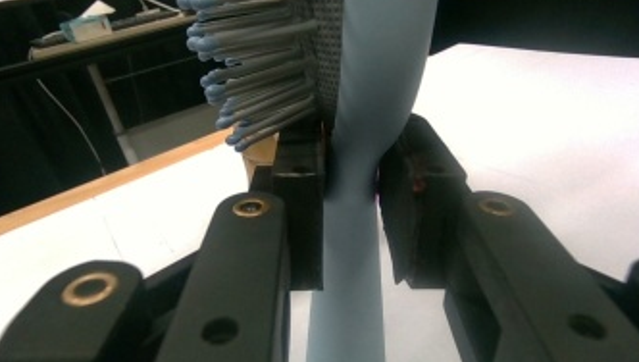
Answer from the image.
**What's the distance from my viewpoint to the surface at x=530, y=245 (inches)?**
2.6 in

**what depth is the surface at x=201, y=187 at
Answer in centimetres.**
36.8 cm

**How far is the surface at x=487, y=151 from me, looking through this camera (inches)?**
12.8 in

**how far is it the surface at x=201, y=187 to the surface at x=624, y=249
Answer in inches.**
12.0 in

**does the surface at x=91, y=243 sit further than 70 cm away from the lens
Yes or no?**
no

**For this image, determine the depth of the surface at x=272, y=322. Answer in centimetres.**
5.5 cm

